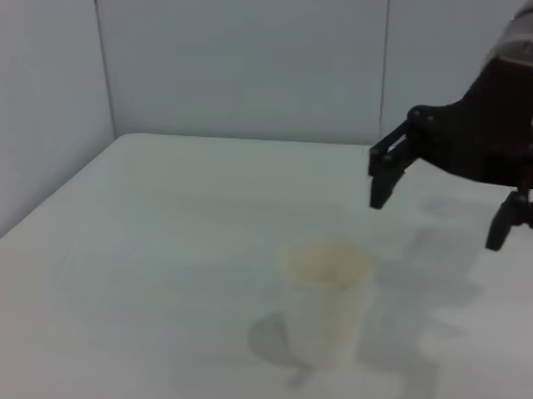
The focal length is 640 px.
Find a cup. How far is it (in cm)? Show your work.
Position in the image: (326, 298)
Endpoints: (324, 237), (334, 366)
Size in pixels = sqrt((334 - 324)^2 + (366 - 237)^2) = 129 px
Physical size: about 9.5 cm
Distance from the camera = focal length * physical size / size in pixels = 640 * 9.5 / 129 = 47.1 cm
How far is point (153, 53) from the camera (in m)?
0.860
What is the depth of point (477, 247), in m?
0.626
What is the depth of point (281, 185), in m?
0.764
